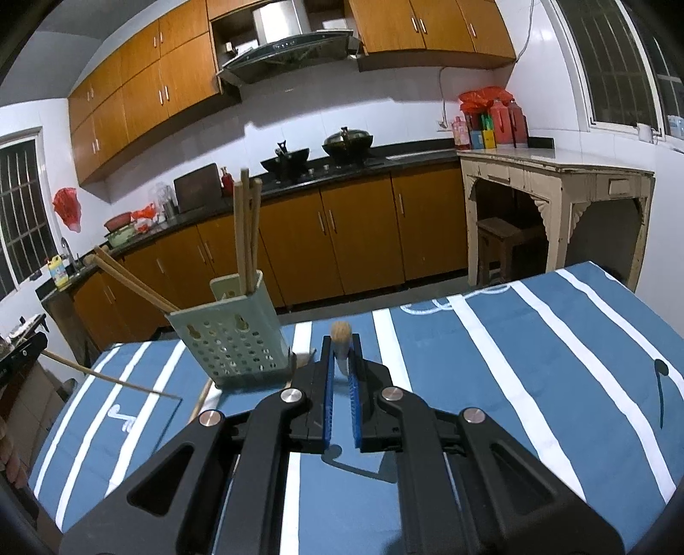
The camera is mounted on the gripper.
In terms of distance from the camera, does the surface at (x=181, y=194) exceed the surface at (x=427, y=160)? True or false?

true

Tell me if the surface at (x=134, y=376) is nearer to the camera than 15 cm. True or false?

false

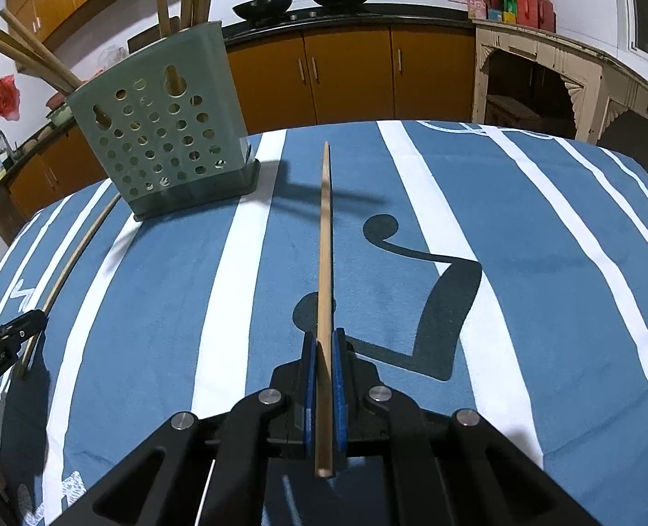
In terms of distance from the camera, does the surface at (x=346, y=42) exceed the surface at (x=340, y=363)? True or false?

true

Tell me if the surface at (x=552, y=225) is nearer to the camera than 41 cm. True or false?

true

